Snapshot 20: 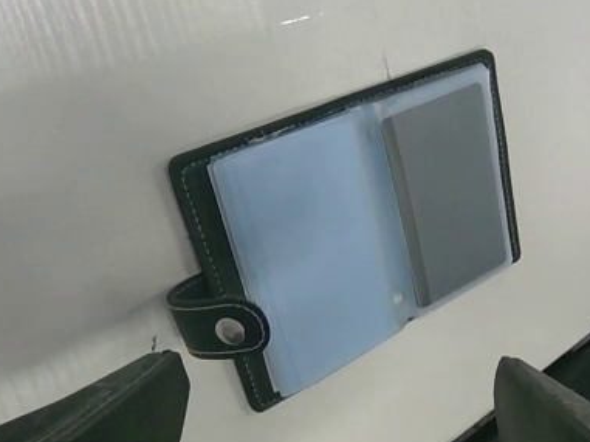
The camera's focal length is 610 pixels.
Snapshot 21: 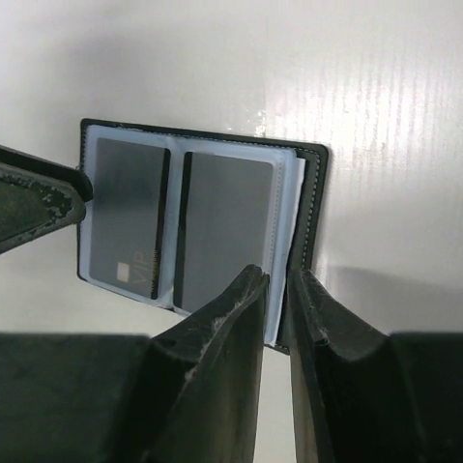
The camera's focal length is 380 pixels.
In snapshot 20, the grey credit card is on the right.
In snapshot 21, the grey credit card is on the left.
